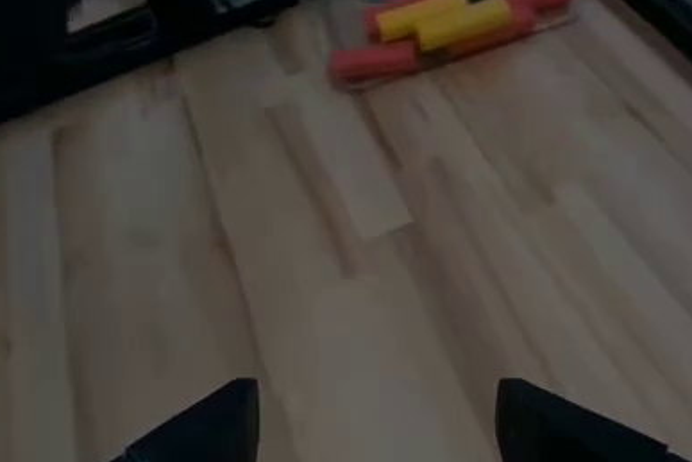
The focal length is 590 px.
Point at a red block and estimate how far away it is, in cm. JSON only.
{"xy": [387, 59], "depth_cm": 49.7}
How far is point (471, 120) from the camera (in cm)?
46.6
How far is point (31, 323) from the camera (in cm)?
45.1
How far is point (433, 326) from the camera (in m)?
0.382
